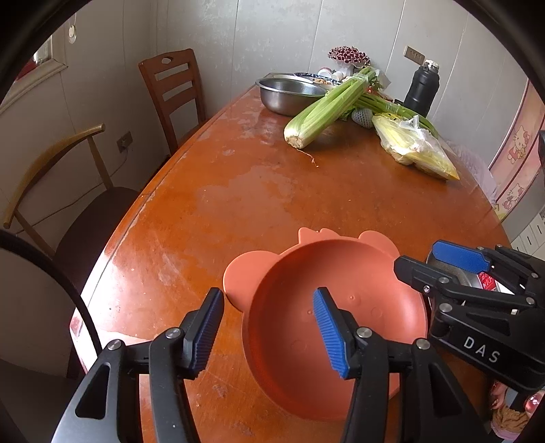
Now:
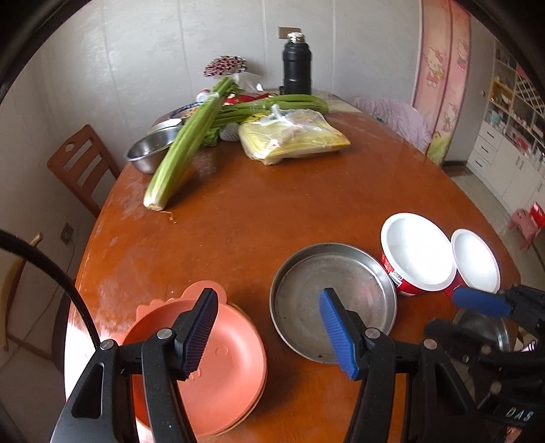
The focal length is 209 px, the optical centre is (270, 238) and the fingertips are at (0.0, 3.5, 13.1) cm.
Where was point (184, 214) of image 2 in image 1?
[326, 163]
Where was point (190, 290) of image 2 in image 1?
[367, 236]
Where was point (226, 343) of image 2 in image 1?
[383, 305]
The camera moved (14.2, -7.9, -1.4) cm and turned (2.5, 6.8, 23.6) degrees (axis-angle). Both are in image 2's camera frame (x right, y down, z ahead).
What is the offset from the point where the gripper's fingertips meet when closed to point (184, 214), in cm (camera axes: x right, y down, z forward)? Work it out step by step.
Match in image 1: (326, 163)
Lens distortion: too large to triangulate
Depth by eye ≈ 32.3 cm
Right of the camera ≈ -14.2 cm
Down from the camera ≈ -4.0 cm
From the fingertips = (right, down, depth) - fingertips = (-14.2, -4.0, 32.3) - (0.0, 3.5, 13.1) = (-14.2, -7.5, 19.2) cm
Between the fingers? no
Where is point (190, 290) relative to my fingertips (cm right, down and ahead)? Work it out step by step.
Match in image 1: (367, 236)
Lens distortion: too large to triangulate
Depth by eye ≈ 19.8 cm
Right of the camera ≈ -8.2 cm
Down from the camera ≈ 5.4 cm
From the fingertips = (right, down, depth) - fingertips = (-8.2, 5.4, 19.8) - (0.0, 3.5, 13.1) = (-8.2, 1.9, 6.7) cm
Between the fingers? no
